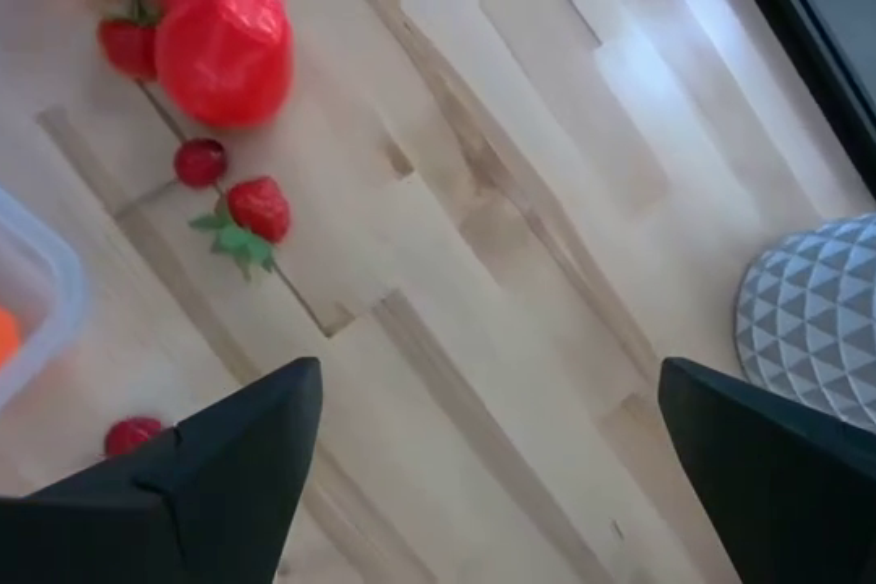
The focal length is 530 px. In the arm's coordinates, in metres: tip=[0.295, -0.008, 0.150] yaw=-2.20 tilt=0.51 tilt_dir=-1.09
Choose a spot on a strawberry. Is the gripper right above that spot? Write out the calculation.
Strawberry: at (249, 221)
Where the gripper would land: (400, 357)
Gap right in the image: about -0.069 m
Gap up in the image: about 0.060 m
Image right, in the arm's axes = (cos(yaw), sin(yaw)) = (cos(-2.20), sin(-2.20)) = (-0.589, -0.808)
Image up, in the arm's axes = (-sin(yaw), cos(yaw)) = (0.808, -0.589)
Move = gap right * image right + gap up * image up = -0.069 * (-0.589, -0.808) + 0.060 * (0.808, -0.589) = (0.089, 0.020) m
New position = tip + move = (0.295, -0.008) + (0.089, 0.020) = (0.384, 0.012) m
Distance to move = sqrt(0.089^2 + 0.020^2) = 0.091 m
Lined up (within 0.02 m)? 0.091 >= 0.02, so no
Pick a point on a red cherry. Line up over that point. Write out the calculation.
Red cherry: at (201, 156)
Where the gripper would land: (400, 357)
Gap right in the image: about -0.093 m
Gap up in the image: about 0.090 m
Image right, in the arm's axes = (cos(yaw), sin(yaw)) = (cos(-2.20), sin(-2.20)) = (-0.589, -0.808)
Image up, in the arm's axes = (-sin(yaw), cos(yaw)) = (0.808, -0.589)
Move = gap right * image right + gap up * image up = -0.093 * (-0.589, -0.808) + 0.090 * (0.808, -0.589) = (0.127, 0.022) m
New position = tip + move = (0.295, -0.008) + (0.127, 0.022) = (0.422, 0.014) m
Distance to move = sqrt(0.127^2 + 0.022^2) = 0.129 m
Already lined up (within 0.02 m)? 0.129 >= 0.02, so no
